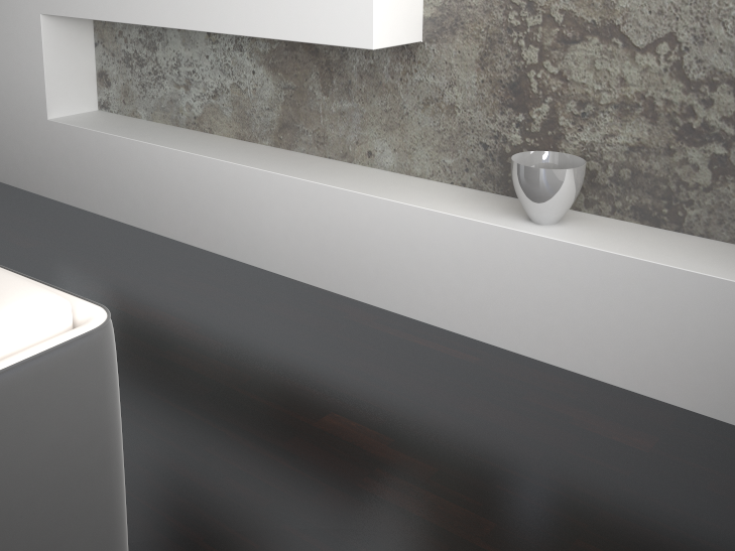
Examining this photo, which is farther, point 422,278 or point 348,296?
point 348,296

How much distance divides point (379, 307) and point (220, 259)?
736 millimetres

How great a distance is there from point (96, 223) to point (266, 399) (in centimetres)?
169

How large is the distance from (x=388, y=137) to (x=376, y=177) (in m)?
0.16

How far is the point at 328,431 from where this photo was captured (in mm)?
2353

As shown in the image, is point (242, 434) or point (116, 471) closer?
point (116, 471)

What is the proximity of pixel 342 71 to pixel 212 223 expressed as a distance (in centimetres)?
79

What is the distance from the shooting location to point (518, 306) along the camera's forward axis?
2.72 meters

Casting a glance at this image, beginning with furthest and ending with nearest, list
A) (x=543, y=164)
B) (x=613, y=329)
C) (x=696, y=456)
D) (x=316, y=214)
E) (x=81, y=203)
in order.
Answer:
(x=81, y=203) → (x=316, y=214) → (x=543, y=164) → (x=613, y=329) → (x=696, y=456)

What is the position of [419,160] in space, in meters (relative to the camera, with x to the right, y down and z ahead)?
(0.19, -0.40, 3.12)

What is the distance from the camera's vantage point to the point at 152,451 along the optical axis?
2.25m

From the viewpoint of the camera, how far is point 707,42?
242cm

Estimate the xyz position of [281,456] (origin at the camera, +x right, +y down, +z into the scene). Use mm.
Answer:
(-210, 433, 2244)

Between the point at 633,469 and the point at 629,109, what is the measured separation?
1.02m

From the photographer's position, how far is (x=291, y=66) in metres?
3.34

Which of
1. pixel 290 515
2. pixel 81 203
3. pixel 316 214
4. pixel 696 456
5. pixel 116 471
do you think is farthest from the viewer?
pixel 81 203

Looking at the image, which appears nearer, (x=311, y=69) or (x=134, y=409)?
(x=134, y=409)

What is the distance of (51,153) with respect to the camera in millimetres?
4011

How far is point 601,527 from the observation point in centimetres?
204

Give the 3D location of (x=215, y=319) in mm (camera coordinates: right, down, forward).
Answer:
(-498, 143, 2941)

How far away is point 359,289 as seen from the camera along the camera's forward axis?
3.09 m

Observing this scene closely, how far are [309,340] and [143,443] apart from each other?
69 cm

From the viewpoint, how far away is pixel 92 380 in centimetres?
137
